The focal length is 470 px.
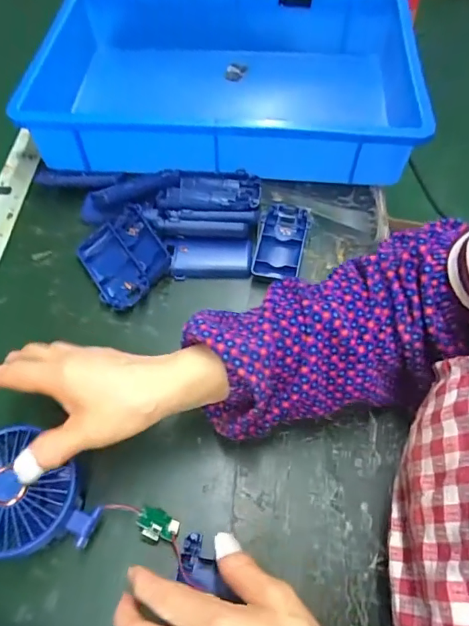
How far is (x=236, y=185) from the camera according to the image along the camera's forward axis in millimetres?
517

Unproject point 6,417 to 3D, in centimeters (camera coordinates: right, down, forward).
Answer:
(-19.1, 8.8, 38.4)

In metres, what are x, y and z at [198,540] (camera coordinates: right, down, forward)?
(-0.025, 0.161, 0.321)

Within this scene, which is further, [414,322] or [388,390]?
[388,390]

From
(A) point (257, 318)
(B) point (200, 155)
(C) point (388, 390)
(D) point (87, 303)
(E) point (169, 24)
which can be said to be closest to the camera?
(A) point (257, 318)

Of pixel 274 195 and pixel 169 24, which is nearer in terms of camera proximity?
pixel 274 195

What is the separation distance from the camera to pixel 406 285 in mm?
326

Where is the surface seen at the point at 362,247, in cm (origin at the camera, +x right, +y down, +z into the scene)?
(13.4, -6.8, 49.2)

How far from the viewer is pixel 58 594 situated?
31.2 centimetres

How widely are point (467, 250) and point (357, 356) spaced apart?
9.6 centimetres

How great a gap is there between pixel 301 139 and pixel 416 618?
1.359 feet

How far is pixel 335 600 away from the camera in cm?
31.4

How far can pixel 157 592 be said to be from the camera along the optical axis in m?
0.262

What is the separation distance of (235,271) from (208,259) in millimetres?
30

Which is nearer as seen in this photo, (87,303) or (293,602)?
(293,602)

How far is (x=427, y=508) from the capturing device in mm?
248

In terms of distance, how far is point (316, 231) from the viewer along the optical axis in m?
0.490

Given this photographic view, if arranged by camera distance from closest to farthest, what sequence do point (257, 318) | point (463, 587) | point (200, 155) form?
point (463, 587)
point (257, 318)
point (200, 155)

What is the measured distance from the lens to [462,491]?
22.9 centimetres

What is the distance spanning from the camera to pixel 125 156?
0.517m

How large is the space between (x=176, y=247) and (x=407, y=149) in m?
0.253

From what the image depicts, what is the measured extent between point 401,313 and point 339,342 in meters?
0.048

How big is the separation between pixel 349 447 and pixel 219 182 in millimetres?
310
